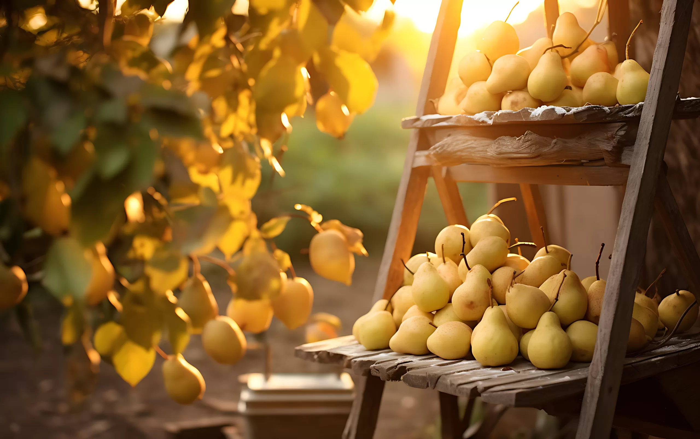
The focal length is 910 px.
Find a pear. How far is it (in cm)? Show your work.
Location: (493, 339)
Edges: (490, 307), (496, 365)
Size in pixels = sqrt((496 - 490)**2 + (365 - 307)**2) = 58 px
Physical size ~ 9.0 cm
Distance from the camera = focal length * physical size / size in pixels = 910 * 9.0 / 58 = 141.2 cm
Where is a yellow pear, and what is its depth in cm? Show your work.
Location: (549, 344)
Edges: (548, 312), (549, 368)
Size in pixels = sqrt((549 - 548)**2 + (368 - 312)**2) = 56 px
Physical size ~ 8.5 cm
Distance from the camera = focal length * physical size / size in pixels = 910 * 8.5 / 56 = 138.1 cm
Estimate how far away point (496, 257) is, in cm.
156.0
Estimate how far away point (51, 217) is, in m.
0.868
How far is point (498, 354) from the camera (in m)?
1.390
